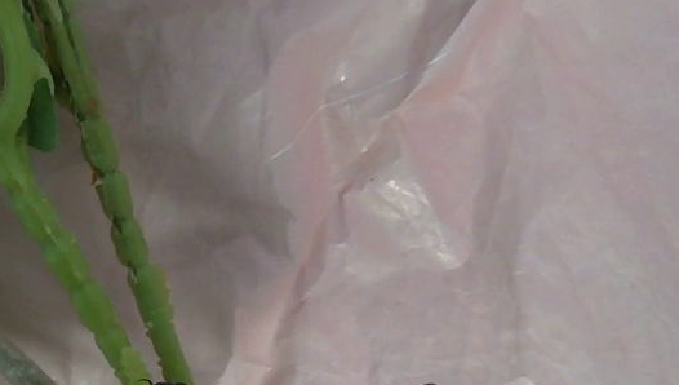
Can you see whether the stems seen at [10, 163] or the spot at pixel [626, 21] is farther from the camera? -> the spot at pixel [626, 21]
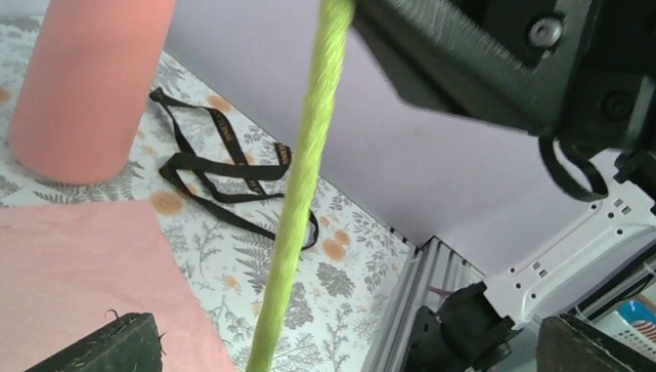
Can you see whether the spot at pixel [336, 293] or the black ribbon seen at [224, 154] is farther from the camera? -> the black ribbon seen at [224, 154]
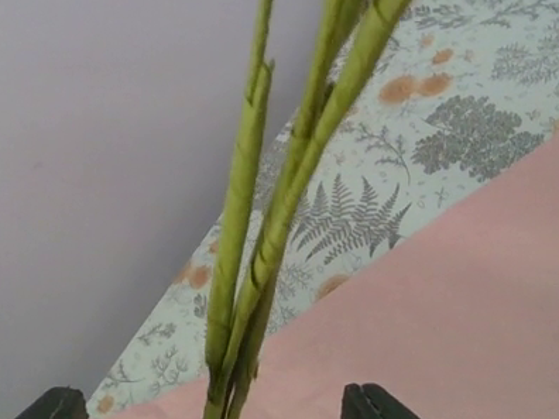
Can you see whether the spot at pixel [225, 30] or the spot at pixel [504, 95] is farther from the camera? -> the spot at pixel [225, 30]
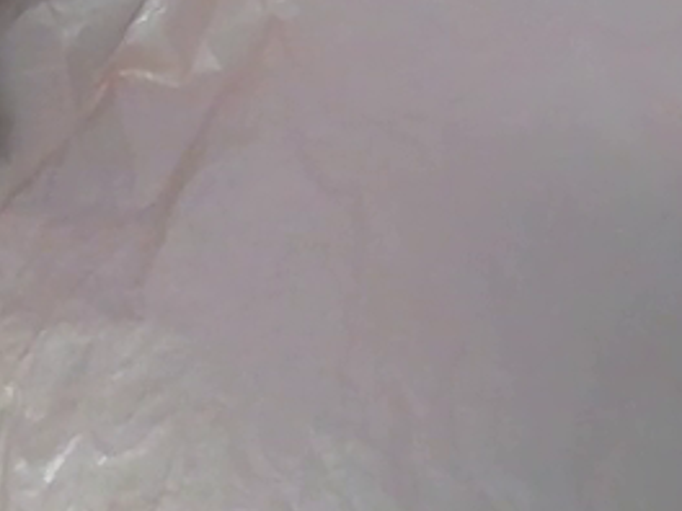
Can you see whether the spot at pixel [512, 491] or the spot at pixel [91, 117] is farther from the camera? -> the spot at pixel [91, 117]
